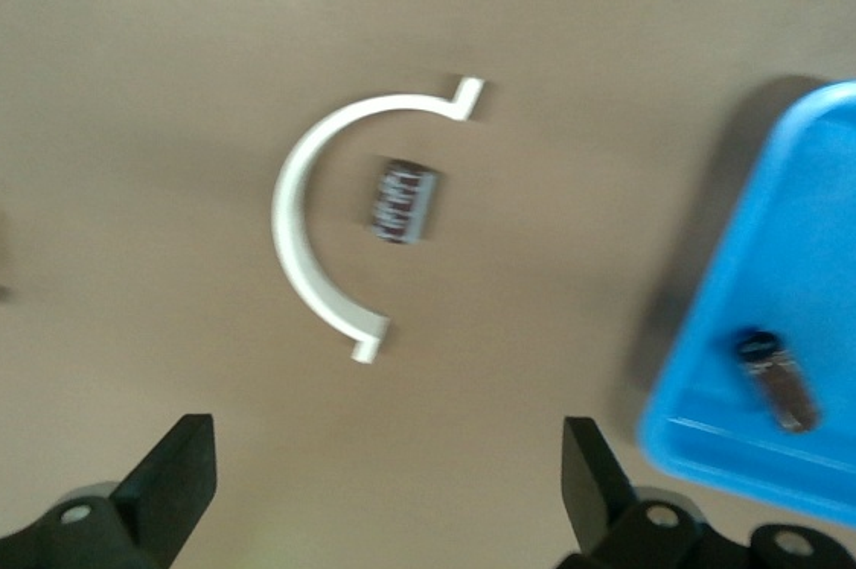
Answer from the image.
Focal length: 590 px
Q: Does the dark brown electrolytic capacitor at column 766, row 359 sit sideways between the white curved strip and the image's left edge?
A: no
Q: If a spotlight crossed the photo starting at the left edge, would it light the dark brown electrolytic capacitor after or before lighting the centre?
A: after
